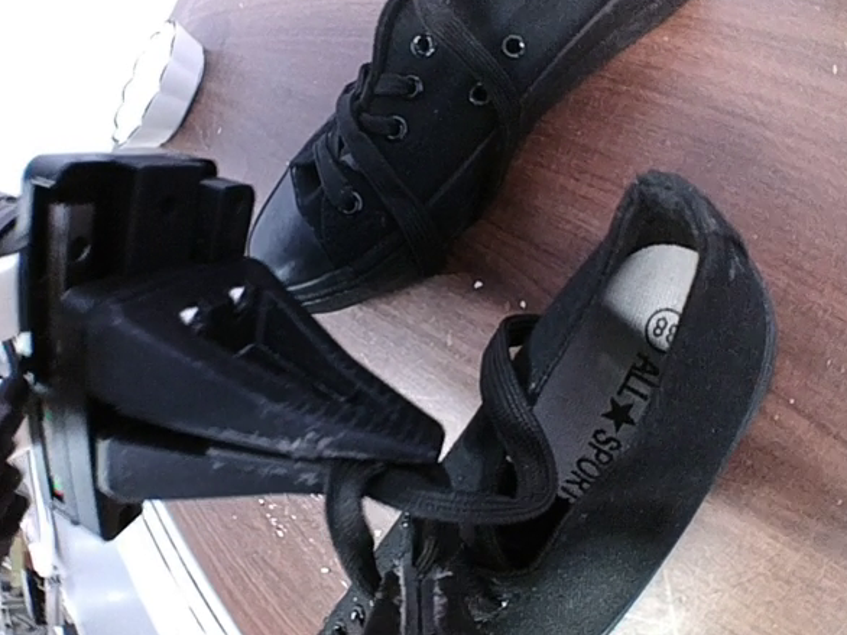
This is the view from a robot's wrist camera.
Projected onto the approach axis, the distance from the fingertips to the shoe near (477, 54) comes to 9.2 centimeters.
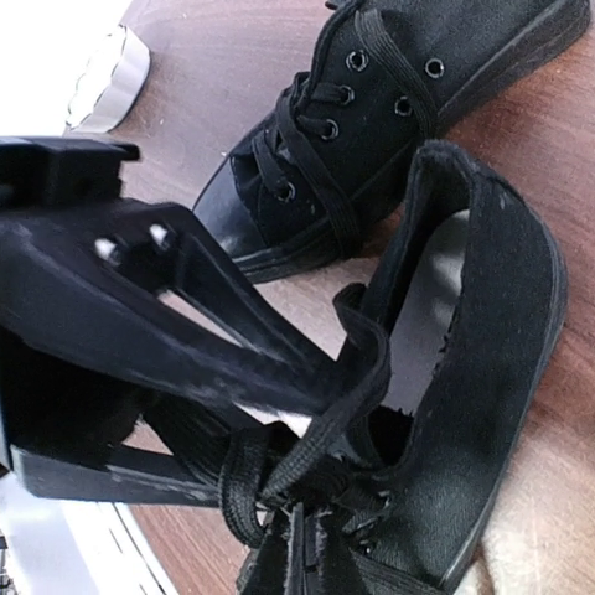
Projected onto the approach axis, the distance from the fingertips to the shoe near (419, 515) comes to 2.2 centimeters.
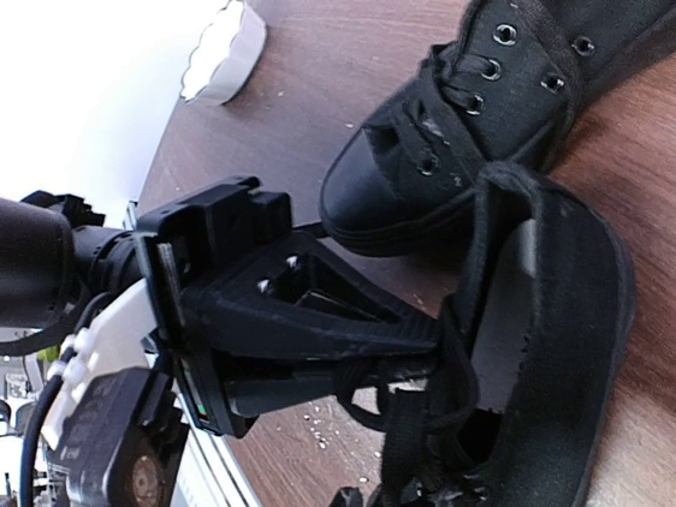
Projected onto the approach axis, the distance from the fingertips to the shoe near (500, 93) comes to 10.4 centimeters.
